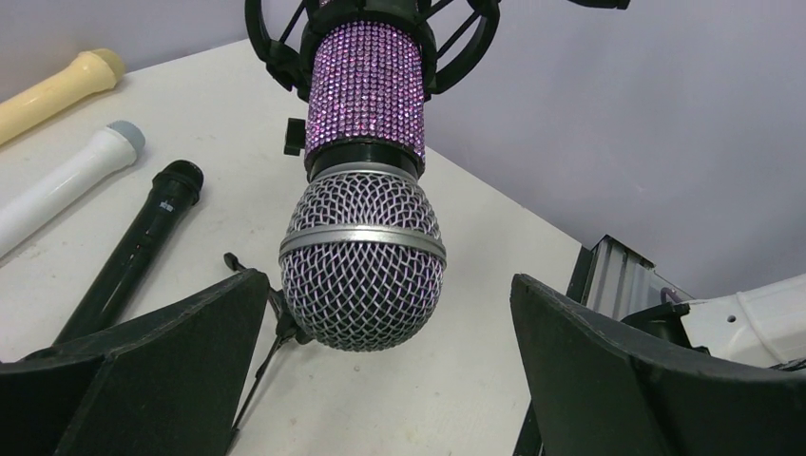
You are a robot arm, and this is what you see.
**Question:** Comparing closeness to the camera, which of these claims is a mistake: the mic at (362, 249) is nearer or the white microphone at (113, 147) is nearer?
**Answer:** the white microphone is nearer

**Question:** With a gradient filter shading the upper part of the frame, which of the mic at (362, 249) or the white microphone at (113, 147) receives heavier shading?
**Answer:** the white microphone

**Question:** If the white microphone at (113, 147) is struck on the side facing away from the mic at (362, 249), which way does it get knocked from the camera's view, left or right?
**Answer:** right

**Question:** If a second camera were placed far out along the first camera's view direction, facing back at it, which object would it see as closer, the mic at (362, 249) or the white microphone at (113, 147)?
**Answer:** the white microphone

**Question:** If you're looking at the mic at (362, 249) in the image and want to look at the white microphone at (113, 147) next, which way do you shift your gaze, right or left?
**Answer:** left

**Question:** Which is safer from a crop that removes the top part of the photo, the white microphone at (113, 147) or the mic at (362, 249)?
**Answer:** the mic

